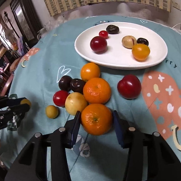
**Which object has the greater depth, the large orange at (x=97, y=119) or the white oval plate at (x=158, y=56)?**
the white oval plate

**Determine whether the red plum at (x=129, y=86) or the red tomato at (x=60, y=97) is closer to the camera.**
the red plum

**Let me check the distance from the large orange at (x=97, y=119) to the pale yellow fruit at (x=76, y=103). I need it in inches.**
1.6 inches

